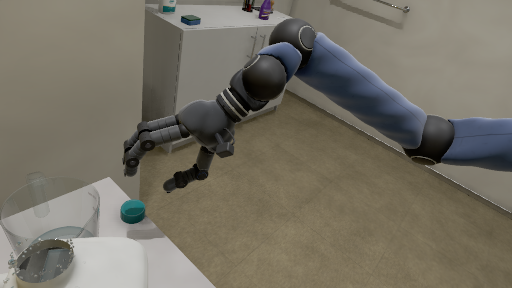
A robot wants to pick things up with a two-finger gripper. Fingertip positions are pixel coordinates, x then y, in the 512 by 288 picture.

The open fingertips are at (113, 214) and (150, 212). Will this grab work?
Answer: Yes

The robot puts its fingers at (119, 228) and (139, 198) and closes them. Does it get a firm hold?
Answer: Yes

